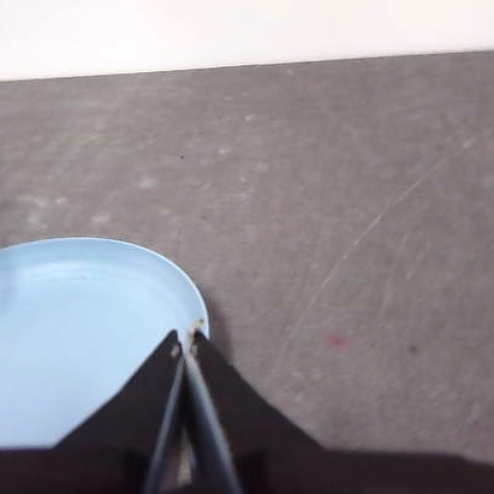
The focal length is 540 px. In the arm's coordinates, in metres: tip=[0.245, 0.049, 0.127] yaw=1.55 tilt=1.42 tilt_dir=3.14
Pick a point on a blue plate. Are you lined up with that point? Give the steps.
Blue plate: pixel (5, 349)
Going straight down, the gripper lands: below the picture
Error right in the picture: about -0.116 m
Error up in the picture: about 0.139 m
Picture right, in the arm's axes = (cos(yaw), sin(yaw)) = (cos(1.55), sin(1.55)) = (0.021, 1.000)
Picture up, in the arm's axes = (-sin(yaw), cos(yaw)) = (-1.000, 0.021)
Move = error right * picture right + error up * picture up = -0.116 * (0.021, 1.000) + 0.139 * (-1.000, 0.021) = (-0.141, -0.113) m
New position = tip + move = (0.245, 0.049) + (-0.141, -0.113) = (0.104, -0.064) m
Length of the move = sqrt((-0.141)^2 + (-0.113)^2) = 0.181 m
Lined up (within 0.02 m)? 0.181 >= 0.02, so no
